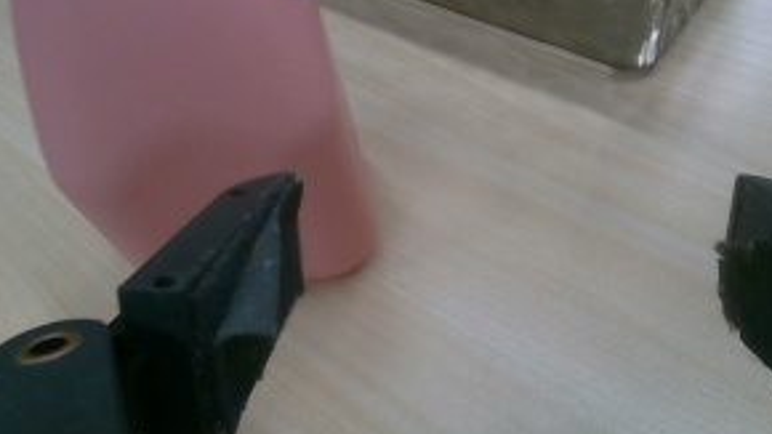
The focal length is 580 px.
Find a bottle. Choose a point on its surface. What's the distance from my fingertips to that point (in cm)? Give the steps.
Where the fingertips would meet: pixel (502, 198), depth ≈ 11.2 cm
Bottle: pixel (182, 78), depth ≈ 11.6 cm
Ahead = object depth - fingertip depth = 11.6 - 11.2 = 0.4 cm
Right of the fingertips ≈ -6.4 cm
Down from the fingertips ≈ -2.4 cm
Distance = √(ahead² + right² + down²) = √(0.4² + (-6.4)² + (-2.4)²) = 6.8 cm
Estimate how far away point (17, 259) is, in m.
0.198
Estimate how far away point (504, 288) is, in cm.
17.4
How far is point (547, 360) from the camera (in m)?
0.159
